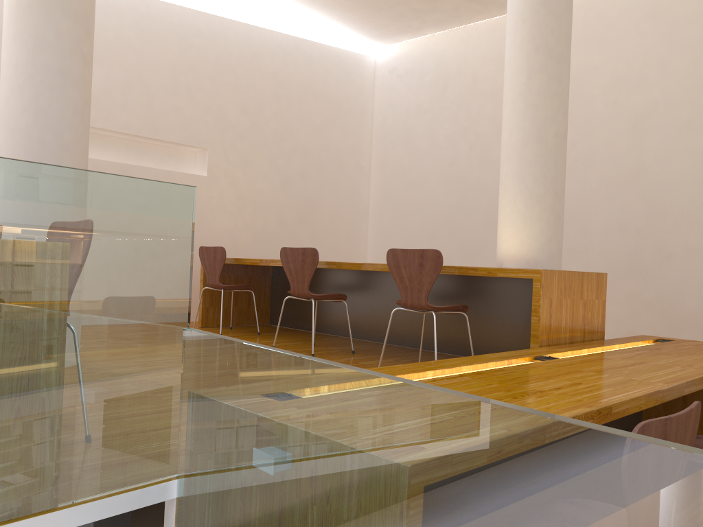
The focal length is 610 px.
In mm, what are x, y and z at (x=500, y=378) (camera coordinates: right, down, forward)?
(495, 381, 2017)

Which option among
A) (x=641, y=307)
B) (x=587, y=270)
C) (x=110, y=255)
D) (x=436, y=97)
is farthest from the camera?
(x=436, y=97)

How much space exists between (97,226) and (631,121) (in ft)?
16.1

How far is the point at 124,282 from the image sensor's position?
148 cm

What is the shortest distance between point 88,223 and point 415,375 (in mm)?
1147

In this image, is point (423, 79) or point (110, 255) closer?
point (110, 255)

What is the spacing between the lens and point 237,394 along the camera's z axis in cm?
138

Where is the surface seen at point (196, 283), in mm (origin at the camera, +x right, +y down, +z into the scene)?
(-1462, 185, 5748)

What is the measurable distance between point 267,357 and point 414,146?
5870 mm

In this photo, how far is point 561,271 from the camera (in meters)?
3.11

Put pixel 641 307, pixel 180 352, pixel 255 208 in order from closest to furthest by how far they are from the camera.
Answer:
pixel 180 352
pixel 641 307
pixel 255 208

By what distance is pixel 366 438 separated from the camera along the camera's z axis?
1.04 metres

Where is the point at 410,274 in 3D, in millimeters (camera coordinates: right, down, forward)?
(317, 57, 3285)

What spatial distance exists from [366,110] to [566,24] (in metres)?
3.54

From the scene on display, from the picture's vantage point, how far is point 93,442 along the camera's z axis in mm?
1428

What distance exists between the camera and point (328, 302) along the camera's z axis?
514cm

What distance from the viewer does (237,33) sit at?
599 centimetres

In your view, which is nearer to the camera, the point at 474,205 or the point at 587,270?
the point at 587,270

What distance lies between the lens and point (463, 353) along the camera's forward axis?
4156mm

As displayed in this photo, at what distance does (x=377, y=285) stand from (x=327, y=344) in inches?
24.9

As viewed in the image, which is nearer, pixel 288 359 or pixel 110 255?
pixel 288 359

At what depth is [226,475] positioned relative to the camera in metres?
1.40

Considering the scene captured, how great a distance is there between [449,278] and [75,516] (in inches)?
125
